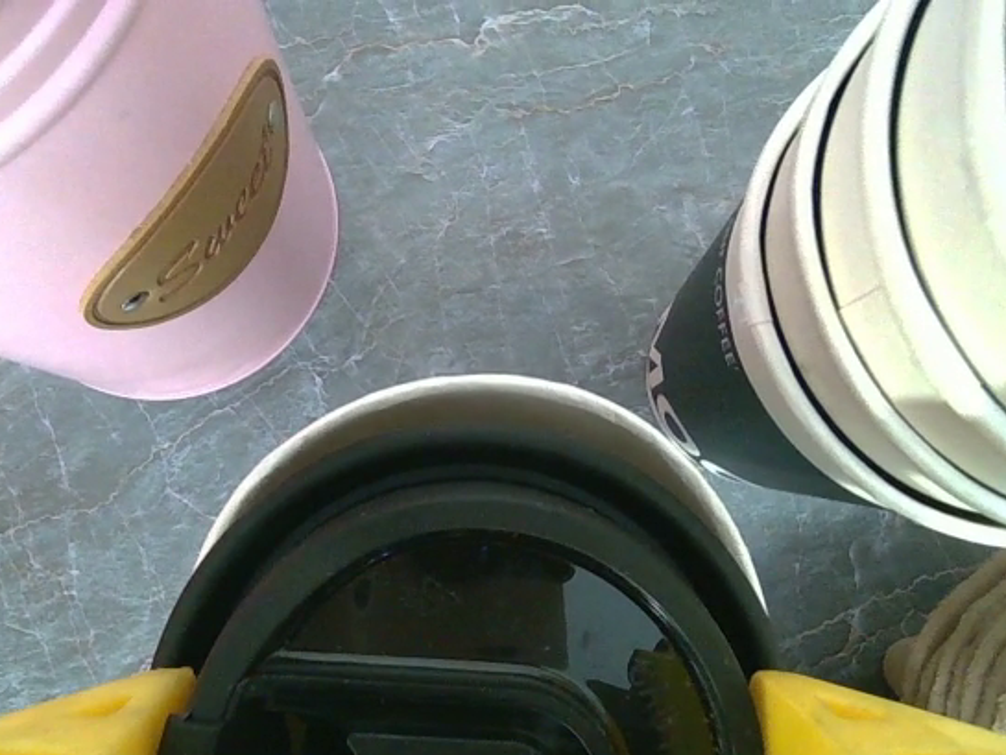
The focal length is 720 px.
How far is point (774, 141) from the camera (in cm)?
11.3
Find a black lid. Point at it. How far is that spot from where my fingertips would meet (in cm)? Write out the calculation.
Where the fingertips would meet: pixel (477, 708), depth ≈ 9.3 cm
Black lid: pixel (473, 674), depth ≈ 8.2 cm
Forward = object depth − fingertip depth = 8.2 − 9.3 = -1.1 cm
Right of the fingertips ≈ -0.1 cm
Down from the fingertips ≈ -0.8 cm
Total distance = √(forward² + right² + down²) = √((-1.1)² + (-0.1)² + (-0.8)²) = 1.4 cm
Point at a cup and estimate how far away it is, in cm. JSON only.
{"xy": [107, 202], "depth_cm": 10.5}
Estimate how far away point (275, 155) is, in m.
0.142
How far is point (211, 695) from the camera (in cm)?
8.3
